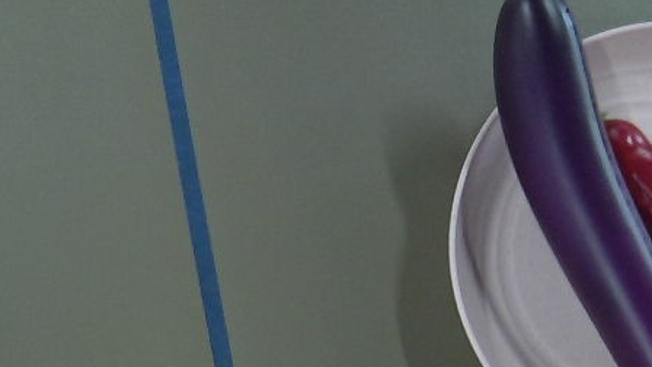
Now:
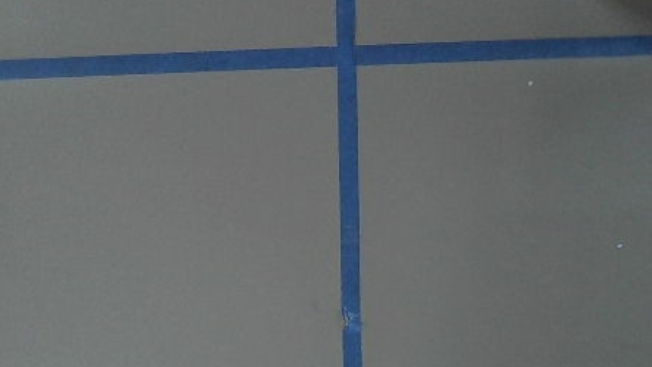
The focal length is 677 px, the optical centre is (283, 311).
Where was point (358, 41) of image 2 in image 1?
out of view
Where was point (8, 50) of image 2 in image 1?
out of view
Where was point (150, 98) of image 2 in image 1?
out of view
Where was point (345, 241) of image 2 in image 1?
out of view
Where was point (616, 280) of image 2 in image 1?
out of view
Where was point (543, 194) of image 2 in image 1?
out of view
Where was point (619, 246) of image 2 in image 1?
out of view
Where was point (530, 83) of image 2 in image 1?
out of view
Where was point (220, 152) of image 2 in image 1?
out of view
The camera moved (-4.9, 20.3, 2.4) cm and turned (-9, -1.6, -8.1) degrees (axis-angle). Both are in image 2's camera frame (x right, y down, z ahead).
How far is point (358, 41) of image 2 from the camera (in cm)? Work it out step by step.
In image 1: out of view, so can't triangulate
Depth by eye ≈ 34.2 cm
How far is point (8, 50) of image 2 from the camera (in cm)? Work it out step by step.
In image 1: out of view, so can't triangulate
Depth by eye ≈ 34.7 cm
